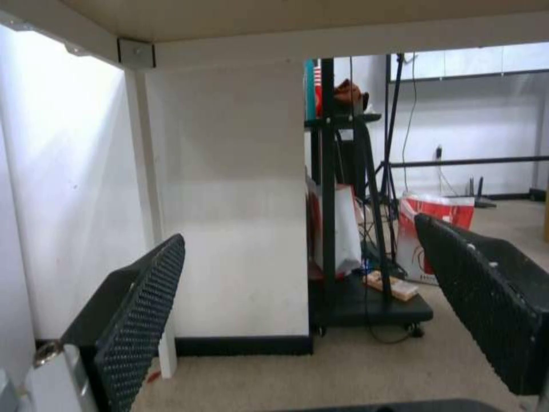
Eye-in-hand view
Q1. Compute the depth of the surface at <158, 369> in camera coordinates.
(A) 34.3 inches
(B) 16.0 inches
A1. A

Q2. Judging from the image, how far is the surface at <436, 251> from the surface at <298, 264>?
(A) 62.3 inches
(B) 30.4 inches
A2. B

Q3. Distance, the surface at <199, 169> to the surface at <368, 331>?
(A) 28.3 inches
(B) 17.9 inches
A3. A

